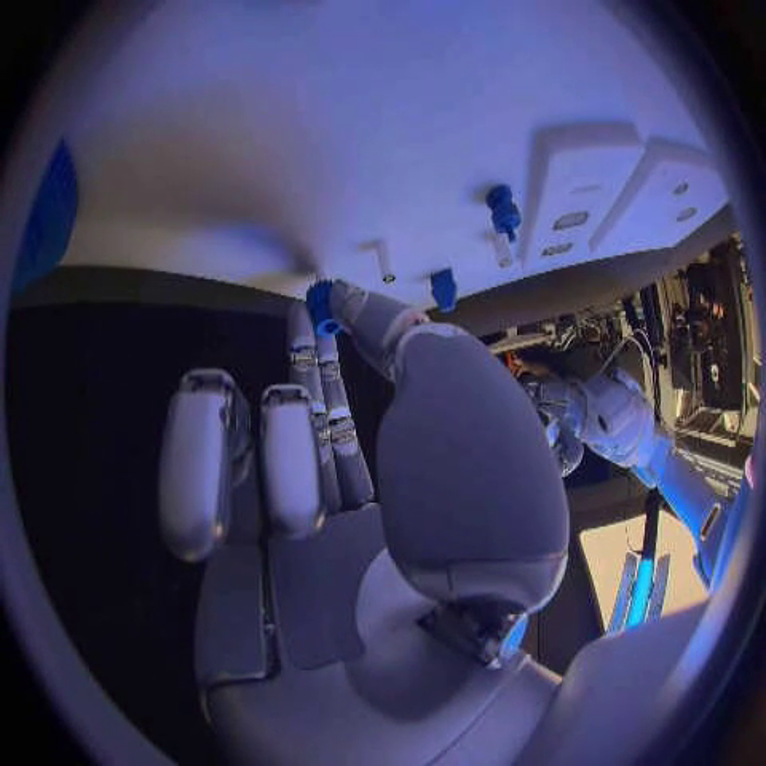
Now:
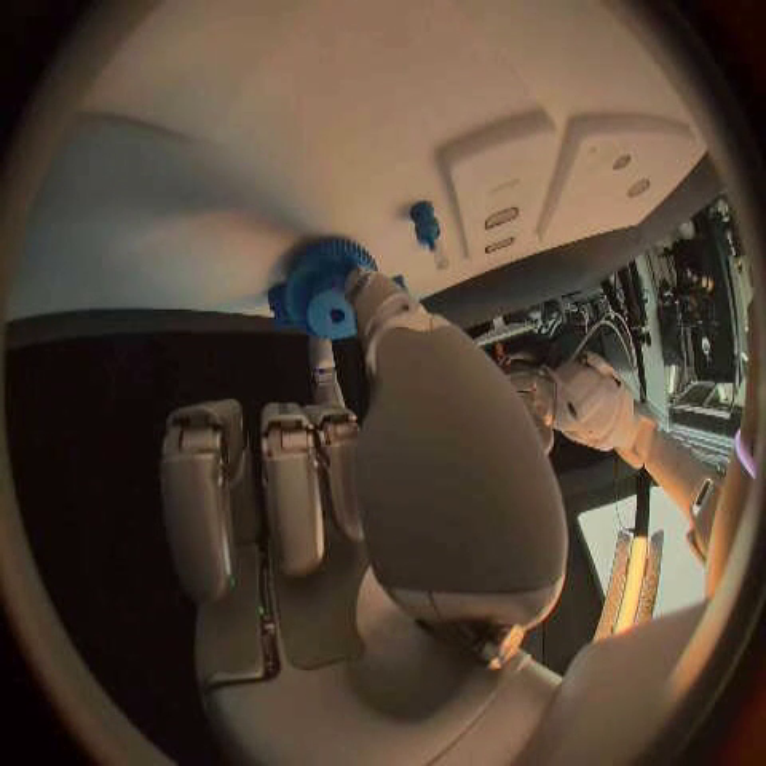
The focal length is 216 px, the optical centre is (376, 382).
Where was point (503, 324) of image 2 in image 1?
[516, 334]
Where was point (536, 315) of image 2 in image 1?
[551, 327]
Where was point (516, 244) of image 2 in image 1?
[571, 251]
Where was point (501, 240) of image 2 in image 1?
[560, 244]
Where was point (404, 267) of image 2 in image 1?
[458, 260]
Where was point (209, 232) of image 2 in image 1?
[257, 165]
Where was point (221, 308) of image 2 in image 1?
[248, 281]
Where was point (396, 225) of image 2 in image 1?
[471, 209]
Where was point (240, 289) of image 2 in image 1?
[276, 258]
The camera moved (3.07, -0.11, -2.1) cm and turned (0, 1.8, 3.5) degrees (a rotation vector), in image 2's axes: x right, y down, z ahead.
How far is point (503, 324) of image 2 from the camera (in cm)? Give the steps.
Same point in image 1: (516, 334)
Lens distortion: too large to triangulate
Depth: about 136.9 cm
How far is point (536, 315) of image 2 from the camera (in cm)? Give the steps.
Same point in image 1: (551, 327)
Lens distortion: too large to triangulate
Depth: about 121.6 cm
